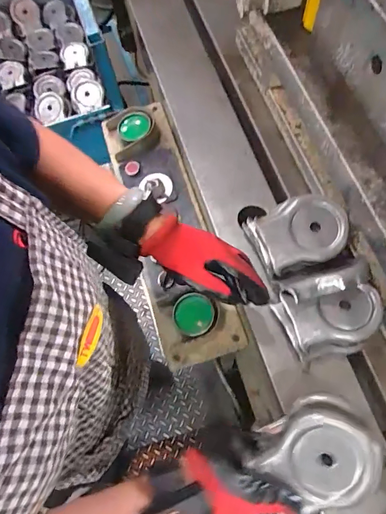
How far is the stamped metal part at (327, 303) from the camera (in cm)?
50.3
